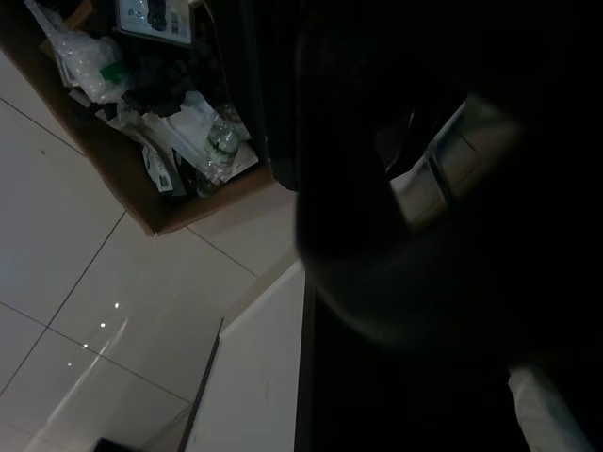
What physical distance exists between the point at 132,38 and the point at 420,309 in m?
0.589

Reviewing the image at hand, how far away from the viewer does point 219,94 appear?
57.8 cm

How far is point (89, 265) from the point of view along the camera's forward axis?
33.93 inches

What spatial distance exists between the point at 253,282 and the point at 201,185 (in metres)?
0.298

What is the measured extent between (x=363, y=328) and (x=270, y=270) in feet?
2.669

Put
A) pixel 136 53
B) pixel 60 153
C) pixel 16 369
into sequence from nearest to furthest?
1. pixel 136 53
2. pixel 60 153
3. pixel 16 369

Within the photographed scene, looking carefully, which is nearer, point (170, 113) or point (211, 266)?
point (170, 113)

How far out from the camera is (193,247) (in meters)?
0.836

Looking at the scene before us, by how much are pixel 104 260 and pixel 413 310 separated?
940 mm

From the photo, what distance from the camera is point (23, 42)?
518 mm

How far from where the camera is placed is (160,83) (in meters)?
0.519

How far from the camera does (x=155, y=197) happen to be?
26.53 inches

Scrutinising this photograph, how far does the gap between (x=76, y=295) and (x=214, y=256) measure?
0.372m

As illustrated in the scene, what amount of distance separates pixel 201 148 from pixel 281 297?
1.054 feet

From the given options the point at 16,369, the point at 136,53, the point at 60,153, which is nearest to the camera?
the point at 136,53

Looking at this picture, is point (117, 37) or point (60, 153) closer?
point (117, 37)

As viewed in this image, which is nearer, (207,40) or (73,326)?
(207,40)

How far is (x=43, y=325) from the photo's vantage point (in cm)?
95.2

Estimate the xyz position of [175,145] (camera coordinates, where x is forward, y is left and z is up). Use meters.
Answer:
(0.613, 0.211, 0.140)

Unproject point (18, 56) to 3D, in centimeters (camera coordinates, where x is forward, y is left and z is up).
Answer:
(51.0, 39.5, 24.1)

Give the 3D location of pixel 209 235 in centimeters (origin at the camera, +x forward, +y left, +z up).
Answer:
(82.2, 20.7, -1.1)

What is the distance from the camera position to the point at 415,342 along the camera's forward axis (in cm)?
4.4

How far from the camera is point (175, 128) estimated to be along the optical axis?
0.585 m
